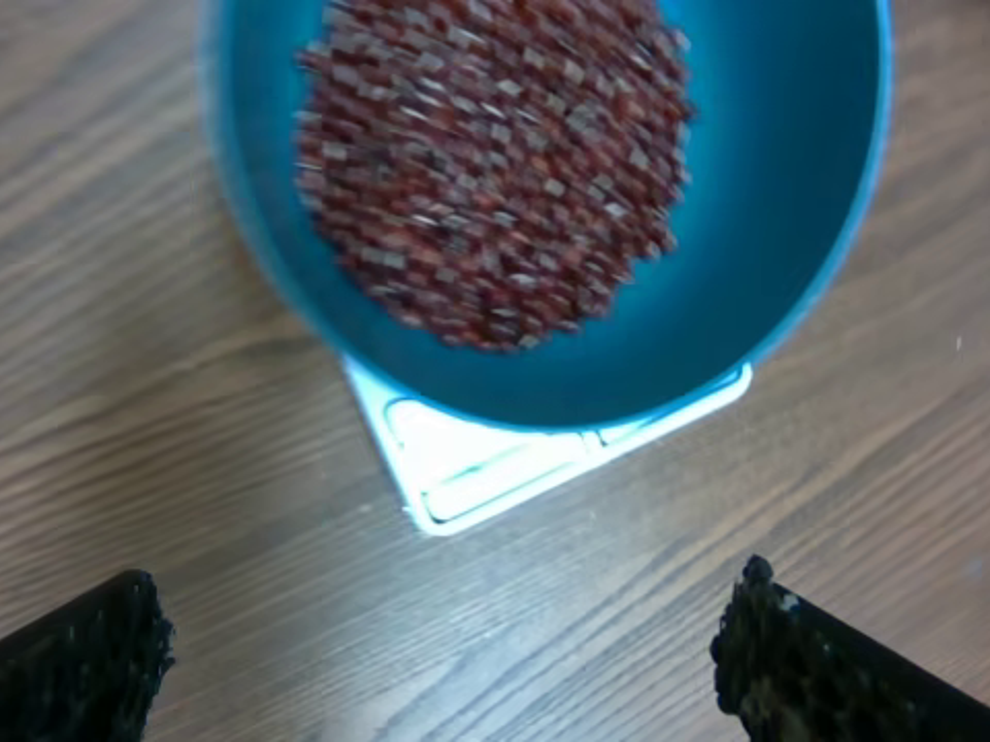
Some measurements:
1. Would the blue bowl at (790, 64) be right of centre in a horizontally flipped copy of this image? Answer in JSON.
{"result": "no"}
2. Which vertical rule-of-thirds line is the blue bowl at (790, 64) farther from: right or left? Answer in JSON.
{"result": "left"}
